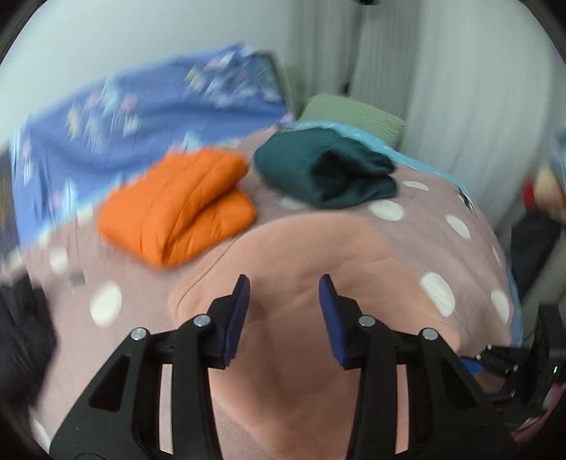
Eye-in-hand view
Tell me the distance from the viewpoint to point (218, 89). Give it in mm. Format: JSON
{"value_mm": 860}
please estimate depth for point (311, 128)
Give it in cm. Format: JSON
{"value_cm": 48.3}
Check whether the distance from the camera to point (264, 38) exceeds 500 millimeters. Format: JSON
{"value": true}
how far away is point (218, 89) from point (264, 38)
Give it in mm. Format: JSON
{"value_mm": 605}
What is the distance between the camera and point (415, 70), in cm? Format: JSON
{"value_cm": 69.5}
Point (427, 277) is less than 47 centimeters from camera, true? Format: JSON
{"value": true}
